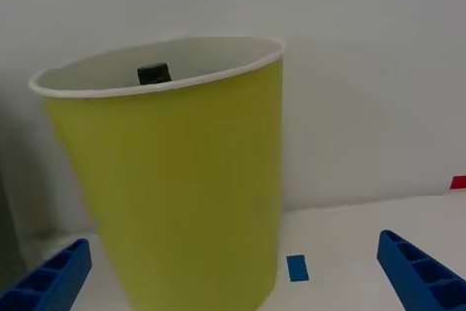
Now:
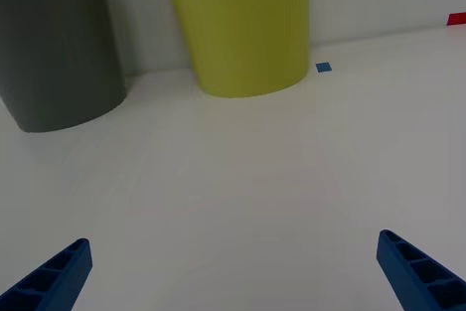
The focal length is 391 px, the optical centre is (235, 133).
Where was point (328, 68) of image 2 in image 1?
[304, 272]
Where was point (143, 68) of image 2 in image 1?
[60, 226]
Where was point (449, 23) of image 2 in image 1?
[454, 186]
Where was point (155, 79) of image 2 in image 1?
hidden
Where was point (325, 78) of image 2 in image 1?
[300, 303]
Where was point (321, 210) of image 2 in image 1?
out of view
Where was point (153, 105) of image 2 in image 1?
out of view
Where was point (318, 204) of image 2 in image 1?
out of view
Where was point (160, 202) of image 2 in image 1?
out of view
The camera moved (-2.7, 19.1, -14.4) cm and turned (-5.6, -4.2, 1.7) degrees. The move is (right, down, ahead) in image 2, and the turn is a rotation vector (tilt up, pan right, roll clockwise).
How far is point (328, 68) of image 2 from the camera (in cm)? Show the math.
In image 1: (304, 272)
Lens distortion: small
Without the rotation = (304, 272) rotated by (5.6, 4.2, -1.7) degrees = (335, 230)
Parallax in y = 230 - 68 = 162 px
Pixels from centre = 230 - 133 = 97 px
Depth = (focal length × move down - pixels from centre × move ahead) / parallax = (391 × 19.1 - 97 × (-14.4)) / 162 = (7468.1 - (-1396.8)) / 162 = 8864.9 / 162 = 54.7 cm
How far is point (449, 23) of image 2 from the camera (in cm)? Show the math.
In image 1: (454, 186)
Lens distortion: small
Without the rotation = (454, 186) rotated by (5.6, 4.2, -1.7) degrees = (492, 142)
Parallax in y = 142 - 23 = 119 px
Pixels from centre = 142 - 133 = 9 px
Depth = (focal length × move down - pixels from centre × move ahead) / parallax = (391 × 19.1 - 9 × (-14.4)) / 119 = (7468.1 - (-129.6)) / 119 = 7597.7 / 119 = 63.8 cm
